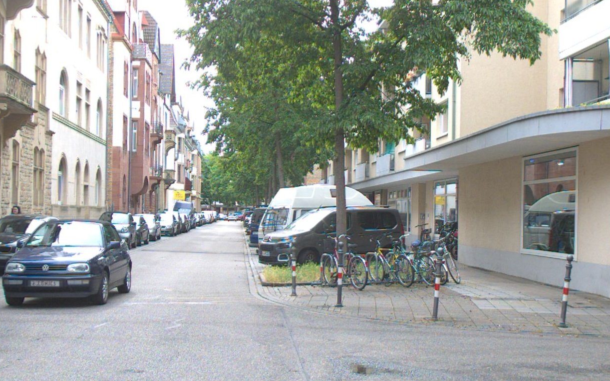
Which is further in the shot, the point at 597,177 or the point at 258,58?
the point at 258,58

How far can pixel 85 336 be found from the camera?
9500 mm

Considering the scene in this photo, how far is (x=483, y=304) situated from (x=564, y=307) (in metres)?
1.35

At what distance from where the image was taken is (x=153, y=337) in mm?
9559

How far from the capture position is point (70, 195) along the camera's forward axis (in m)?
37.3

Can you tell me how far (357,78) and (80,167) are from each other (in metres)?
22.3

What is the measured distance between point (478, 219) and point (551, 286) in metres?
7.55

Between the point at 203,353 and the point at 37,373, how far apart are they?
69.5 inches

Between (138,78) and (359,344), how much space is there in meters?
50.4

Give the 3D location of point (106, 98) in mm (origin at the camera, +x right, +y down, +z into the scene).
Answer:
(-11608, -5115, 47147)

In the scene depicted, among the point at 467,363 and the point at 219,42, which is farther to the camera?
the point at 219,42

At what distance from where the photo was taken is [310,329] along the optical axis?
10375 millimetres

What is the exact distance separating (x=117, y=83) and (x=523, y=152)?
37.4m

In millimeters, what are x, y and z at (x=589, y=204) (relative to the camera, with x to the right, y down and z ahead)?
(5800, 275, 16632)

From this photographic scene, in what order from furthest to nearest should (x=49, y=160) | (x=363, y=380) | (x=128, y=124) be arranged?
1. (x=128, y=124)
2. (x=49, y=160)
3. (x=363, y=380)

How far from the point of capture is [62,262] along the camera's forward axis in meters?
13.4

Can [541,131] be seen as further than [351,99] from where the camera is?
No

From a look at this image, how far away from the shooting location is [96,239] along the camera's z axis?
15241 mm

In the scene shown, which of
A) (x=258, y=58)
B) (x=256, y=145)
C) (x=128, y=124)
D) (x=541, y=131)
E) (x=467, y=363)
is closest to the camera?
(x=467, y=363)

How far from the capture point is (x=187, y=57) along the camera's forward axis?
1984cm

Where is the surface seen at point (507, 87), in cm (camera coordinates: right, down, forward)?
(774, -374, 3125)

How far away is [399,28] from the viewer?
20.2 metres

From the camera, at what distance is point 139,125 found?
57.1 meters
